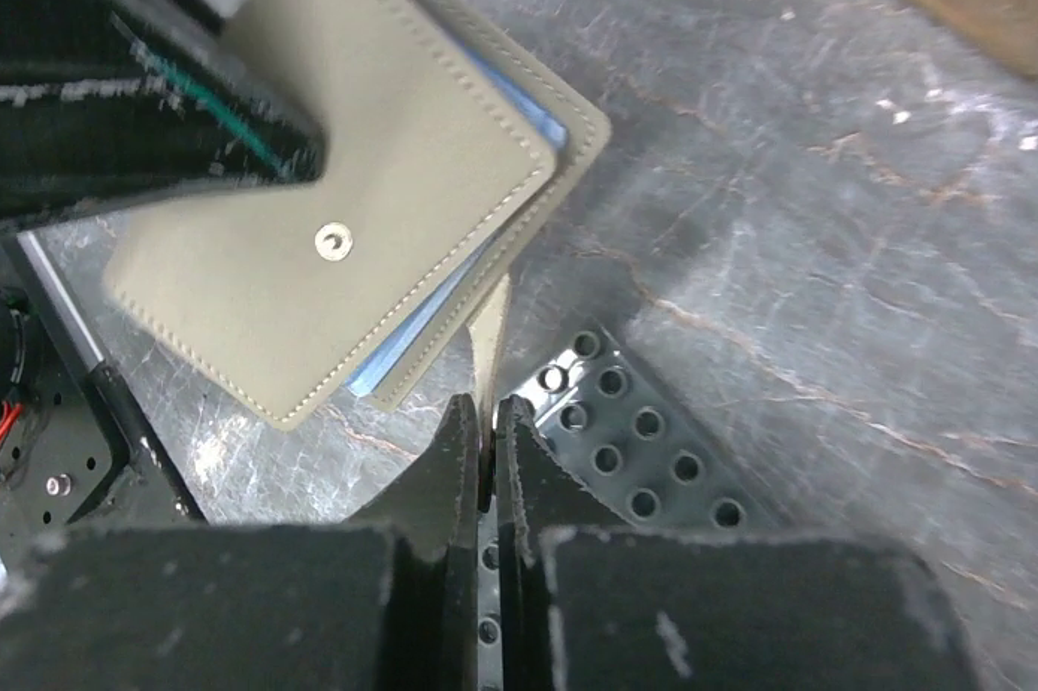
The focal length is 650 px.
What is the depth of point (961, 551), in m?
0.17
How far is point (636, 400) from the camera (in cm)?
19.0
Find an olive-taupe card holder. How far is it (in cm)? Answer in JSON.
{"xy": [274, 303], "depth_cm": 15.5}
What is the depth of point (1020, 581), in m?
0.17
